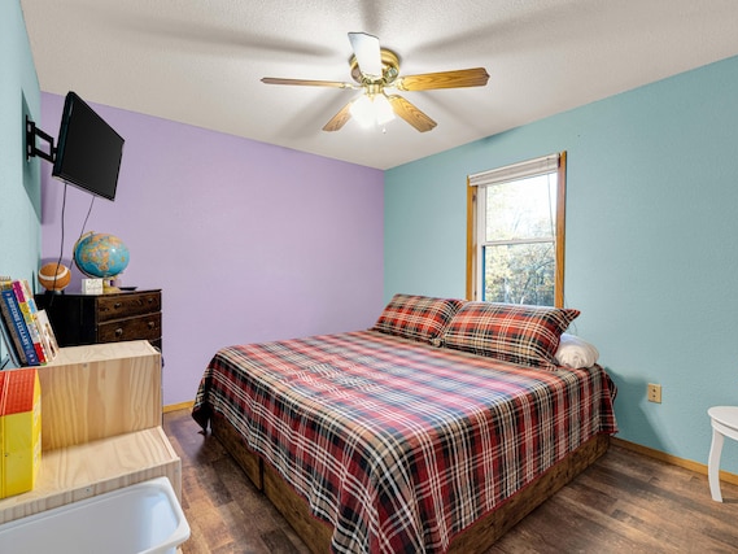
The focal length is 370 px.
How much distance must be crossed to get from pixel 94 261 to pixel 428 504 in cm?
218

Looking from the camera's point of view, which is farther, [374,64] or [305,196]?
[305,196]

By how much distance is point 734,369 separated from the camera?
213 cm

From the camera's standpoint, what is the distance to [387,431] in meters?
1.31

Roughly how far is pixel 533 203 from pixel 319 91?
194 cm

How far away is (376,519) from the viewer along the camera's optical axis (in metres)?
1.14

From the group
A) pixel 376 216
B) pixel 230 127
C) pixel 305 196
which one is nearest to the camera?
pixel 230 127

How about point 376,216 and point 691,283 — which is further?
point 376,216

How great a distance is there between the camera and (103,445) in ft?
3.66

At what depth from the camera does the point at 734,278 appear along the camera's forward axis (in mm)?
2132

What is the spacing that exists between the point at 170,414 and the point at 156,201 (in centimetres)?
172

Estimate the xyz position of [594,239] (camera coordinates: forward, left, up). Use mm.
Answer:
(2695, -1623, 271)

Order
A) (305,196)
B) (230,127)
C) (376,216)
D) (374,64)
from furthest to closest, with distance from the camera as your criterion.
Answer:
1. (376,216)
2. (305,196)
3. (230,127)
4. (374,64)

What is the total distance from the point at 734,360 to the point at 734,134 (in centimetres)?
127

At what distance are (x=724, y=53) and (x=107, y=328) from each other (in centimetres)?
374

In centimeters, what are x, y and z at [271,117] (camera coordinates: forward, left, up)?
(285, 77, 125)

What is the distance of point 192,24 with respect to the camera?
70.0 inches

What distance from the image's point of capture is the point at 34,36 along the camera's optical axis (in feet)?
6.09

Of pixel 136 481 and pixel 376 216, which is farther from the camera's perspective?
pixel 376 216

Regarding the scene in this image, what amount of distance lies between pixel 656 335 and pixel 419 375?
63.9 inches

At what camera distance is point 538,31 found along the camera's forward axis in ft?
6.19

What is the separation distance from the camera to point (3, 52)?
1229 mm

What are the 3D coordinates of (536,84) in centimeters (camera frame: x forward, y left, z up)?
(242, -108, 125)
